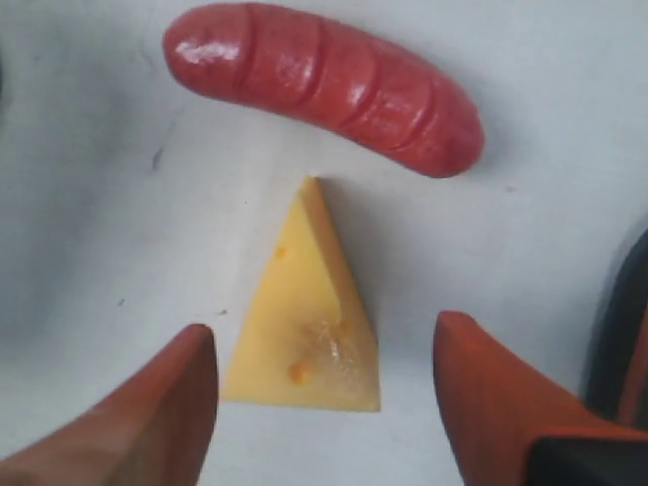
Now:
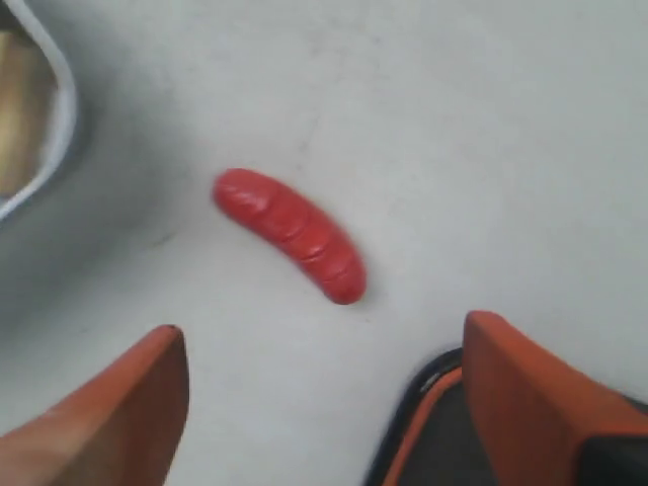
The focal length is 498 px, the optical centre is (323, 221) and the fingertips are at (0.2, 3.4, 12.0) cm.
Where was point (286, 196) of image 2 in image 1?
[268, 24]
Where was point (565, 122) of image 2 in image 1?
out of view
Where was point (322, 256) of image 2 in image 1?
[375, 106]
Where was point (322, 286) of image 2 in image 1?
[396, 158]
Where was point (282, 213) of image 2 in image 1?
[273, 56]
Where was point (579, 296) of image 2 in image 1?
out of view
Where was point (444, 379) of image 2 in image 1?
out of view
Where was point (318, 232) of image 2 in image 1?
[348, 66]
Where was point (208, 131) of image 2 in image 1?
out of view
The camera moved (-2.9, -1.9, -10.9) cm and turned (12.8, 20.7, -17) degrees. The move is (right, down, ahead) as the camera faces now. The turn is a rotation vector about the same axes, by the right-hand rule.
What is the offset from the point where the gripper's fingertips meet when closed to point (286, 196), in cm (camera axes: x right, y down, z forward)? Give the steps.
Match in image 1: (268, 24)
Lens distortion: small
Corrected for the turn = (268, 24) rotated by (-12.8, -20.7, 17) degrees = (130, 98)
Disparity in x = 130 - 286 = -156 px
Pixels from centre = 130 - 323 = -193 px
Depth = (focal length * move right - pixels from centre * move ahead) / disparity = (498 * (-2.9) - (-193) * (-10.9)) / (-156) = (-1444.2 - 2103.7) / (-156) = -3547.9 / (-156) = 22.7 cm
Right of the camera = (x - centre x) * depth / focal length = (286 - 323) * 22.7 / 498 = -1.7 cm
Down from the camera = (y - centre y) * depth / focal length = (196 - 221) * 22.7 / 498 = -1.1 cm
Offset = (right, down, depth) - fingertips = (-1.7, -1.1, 22.7) - (0.2, 3.4, 12.0) = (-1.9, -4.5, 10.7) cm
Between the fingers? no
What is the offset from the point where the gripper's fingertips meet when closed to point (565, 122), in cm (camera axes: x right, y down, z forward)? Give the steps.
Match in image 1: out of view, so can't triangulate
Estimated depth ≈ 27.4 cm
Right of the camera = (x - centre x) * depth / focal length = (565 - 323) * 27.4 / 498 = 13.3 cm
Down from the camera = (y - centre y) * depth / focal length = (122 - 221) * 27.4 / 498 = -5.4 cm
Offset = (right, down, depth) - fingertips = (13.3, -5.4, 27.4) - (0.2, 3.4, 12.0) = (13.1, -8.8, 15.4) cm
Between the fingers? no
